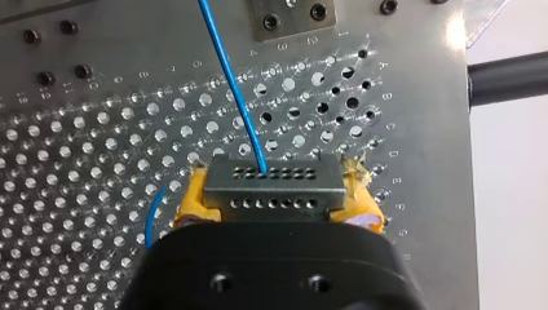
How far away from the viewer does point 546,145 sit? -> 29 cm
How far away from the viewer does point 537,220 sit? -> 30 cm
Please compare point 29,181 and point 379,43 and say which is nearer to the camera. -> point 379,43
